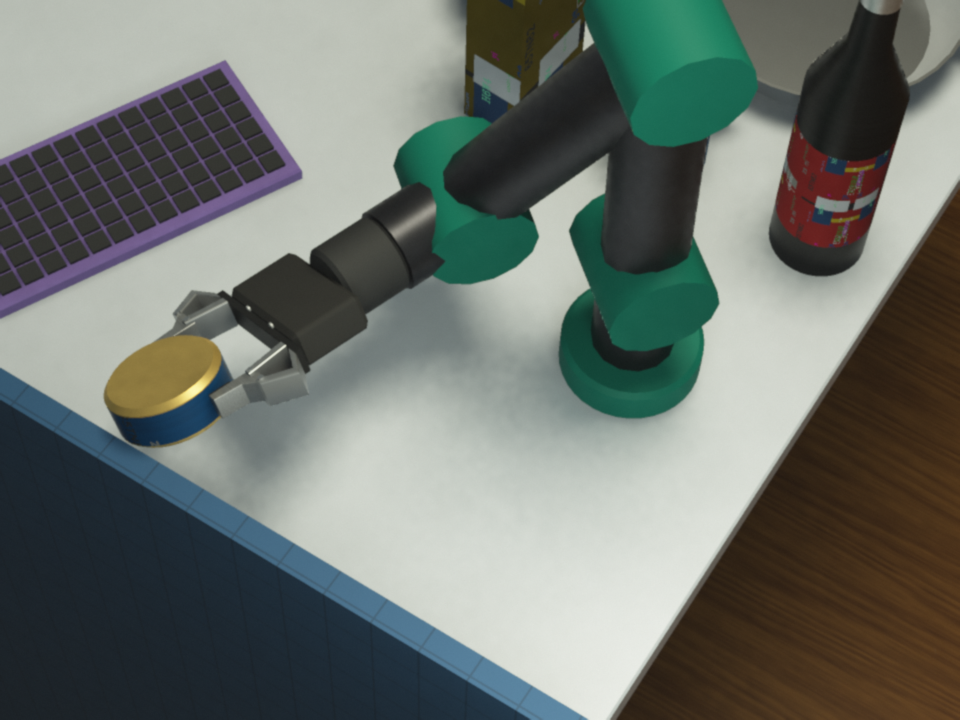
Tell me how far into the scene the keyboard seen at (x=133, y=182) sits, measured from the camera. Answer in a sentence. The camera is separated from the keyboard seen at (x=133, y=182) by 1.71 m.
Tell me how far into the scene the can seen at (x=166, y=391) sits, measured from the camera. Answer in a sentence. The camera is separated from the can seen at (x=166, y=391) by 1.45 m.
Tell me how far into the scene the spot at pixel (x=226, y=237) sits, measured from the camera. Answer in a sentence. The camera is separated from the spot at pixel (x=226, y=237) by 1.70 m.
